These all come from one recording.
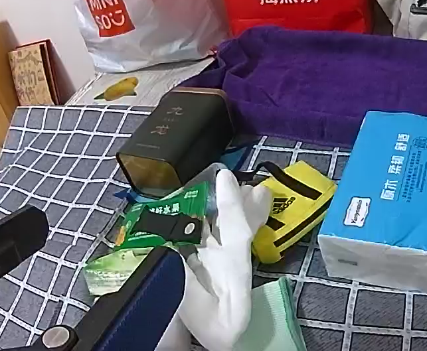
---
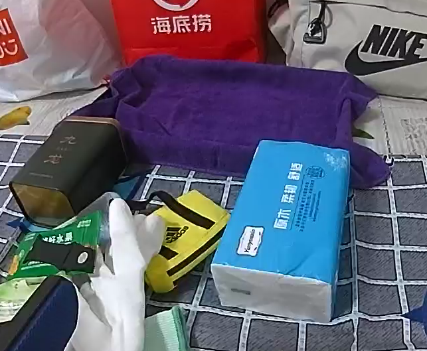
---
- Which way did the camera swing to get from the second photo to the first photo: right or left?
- left
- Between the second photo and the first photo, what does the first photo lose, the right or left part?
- right
